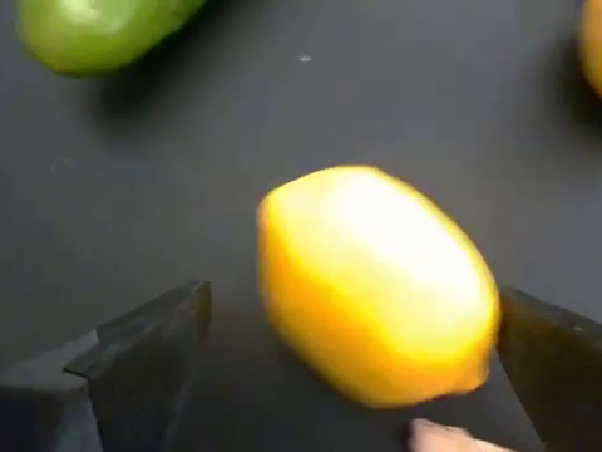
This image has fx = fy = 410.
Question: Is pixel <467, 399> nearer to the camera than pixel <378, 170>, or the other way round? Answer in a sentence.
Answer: Of pixel <378, 170> and pixel <467, 399>, nearest the camera position is pixel <467, 399>.

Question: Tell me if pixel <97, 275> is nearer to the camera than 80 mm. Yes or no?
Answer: No.

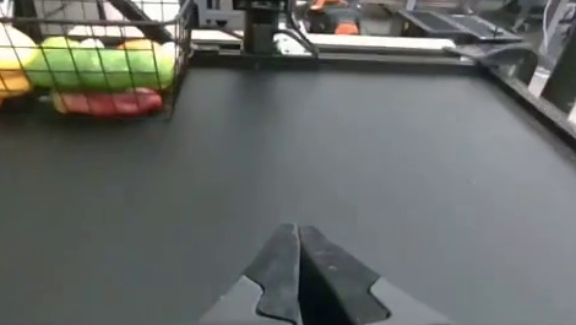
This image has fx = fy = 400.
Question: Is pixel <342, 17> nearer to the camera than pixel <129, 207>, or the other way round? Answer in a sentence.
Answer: Of pixel <129, 207> and pixel <342, 17>, nearest the camera position is pixel <129, 207>.

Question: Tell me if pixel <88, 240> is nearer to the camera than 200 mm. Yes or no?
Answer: No.

